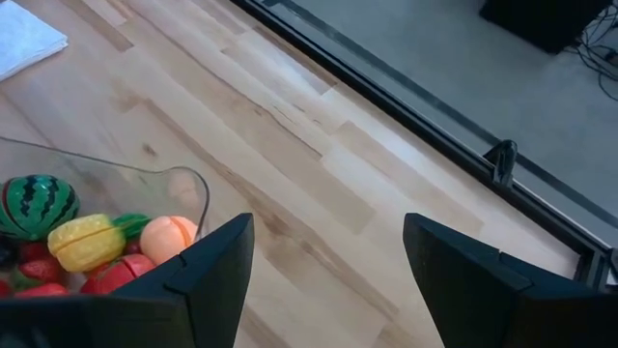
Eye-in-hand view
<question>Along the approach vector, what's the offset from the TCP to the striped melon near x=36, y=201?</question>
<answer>14.6 centimeters</answer>
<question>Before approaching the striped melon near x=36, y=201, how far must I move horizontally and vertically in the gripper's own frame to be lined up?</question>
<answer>24.4 centimeters left, then 6.2 centimeters down</answer>
